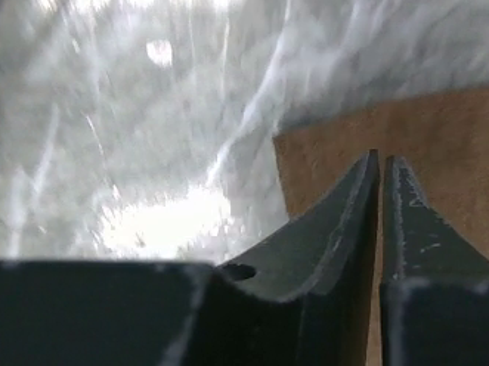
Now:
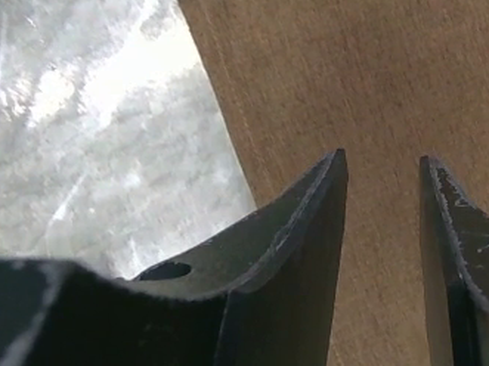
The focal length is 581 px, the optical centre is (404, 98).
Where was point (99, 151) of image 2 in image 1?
hidden
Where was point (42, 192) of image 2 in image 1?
hidden
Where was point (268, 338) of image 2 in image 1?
on the gripper
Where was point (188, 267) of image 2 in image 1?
on the gripper
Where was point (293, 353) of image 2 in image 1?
on the gripper
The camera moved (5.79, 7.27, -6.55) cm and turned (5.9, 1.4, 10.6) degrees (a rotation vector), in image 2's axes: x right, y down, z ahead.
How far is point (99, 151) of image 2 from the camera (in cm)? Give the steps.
Match in image 1: hidden, so can't triangulate
Depth ≈ 24.1 cm
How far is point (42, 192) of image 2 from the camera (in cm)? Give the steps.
Match in image 1: hidden, so can't triangulate
Depth ≈ 23.7 cm
